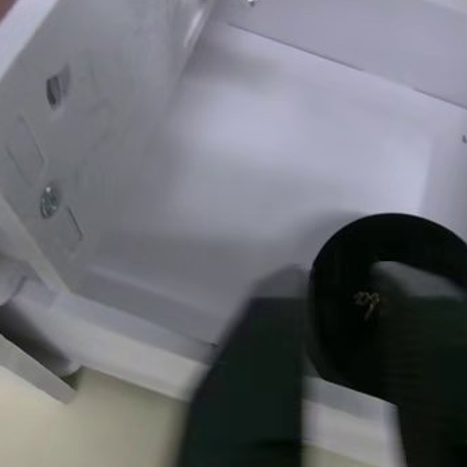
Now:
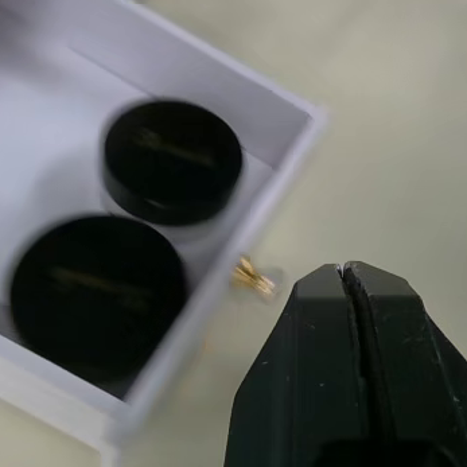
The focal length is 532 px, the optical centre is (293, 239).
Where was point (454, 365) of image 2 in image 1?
on the gripper
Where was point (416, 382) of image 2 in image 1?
on the gripper
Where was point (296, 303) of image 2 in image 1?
on the gripper
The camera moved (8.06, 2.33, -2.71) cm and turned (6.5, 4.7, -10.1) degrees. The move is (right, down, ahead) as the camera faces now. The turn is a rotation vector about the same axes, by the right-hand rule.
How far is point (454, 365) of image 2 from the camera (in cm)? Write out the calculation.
In image 1: it moves with the camera, so can't triangulate
Estimated depth ≈ 6.7 cm
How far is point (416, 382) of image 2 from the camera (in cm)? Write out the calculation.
In image 1: it moves with the camera, so can't triangulate
Estimated depth ≈ 6.2 cm
